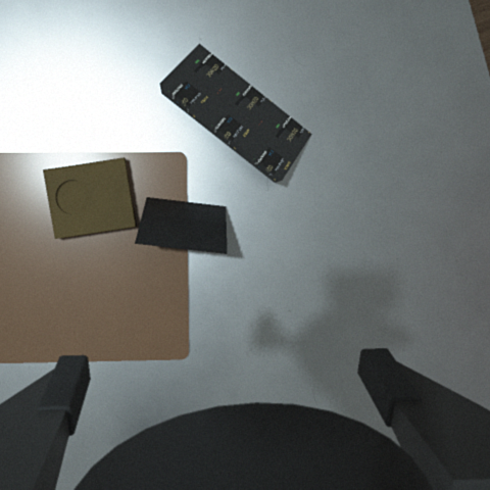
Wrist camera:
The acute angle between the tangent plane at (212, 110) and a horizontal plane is 30 deg.
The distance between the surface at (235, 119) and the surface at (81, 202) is 17.4 cm.
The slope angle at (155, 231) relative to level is 59 deg.
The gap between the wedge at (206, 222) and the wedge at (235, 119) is 5.0 cm.
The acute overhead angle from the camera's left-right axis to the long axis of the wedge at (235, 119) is 38 deg.
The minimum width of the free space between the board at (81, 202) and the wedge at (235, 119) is 7.5 cm.
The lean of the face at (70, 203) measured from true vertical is 90 deg.
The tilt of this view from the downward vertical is 9 deg.
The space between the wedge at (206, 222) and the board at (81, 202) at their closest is 0.6 cm.
